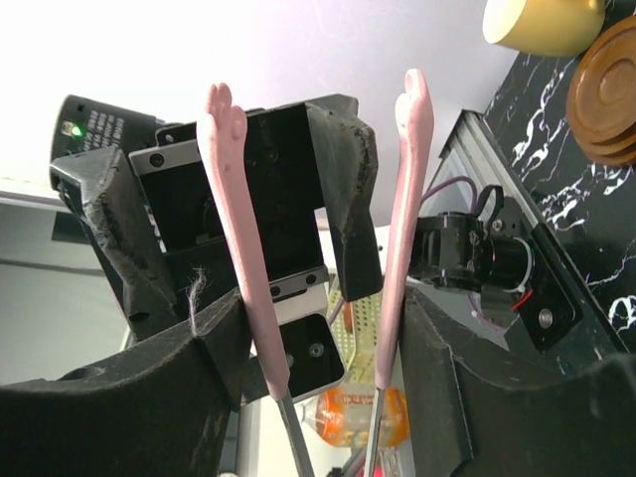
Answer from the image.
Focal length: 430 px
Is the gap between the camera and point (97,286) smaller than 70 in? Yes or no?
No.

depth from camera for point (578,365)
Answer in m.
0.40 m.

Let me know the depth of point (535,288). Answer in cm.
47 cm.

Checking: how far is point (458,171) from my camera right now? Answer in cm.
70 cm.

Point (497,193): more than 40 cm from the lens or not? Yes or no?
Yes.

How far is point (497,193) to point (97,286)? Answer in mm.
3150 mm.

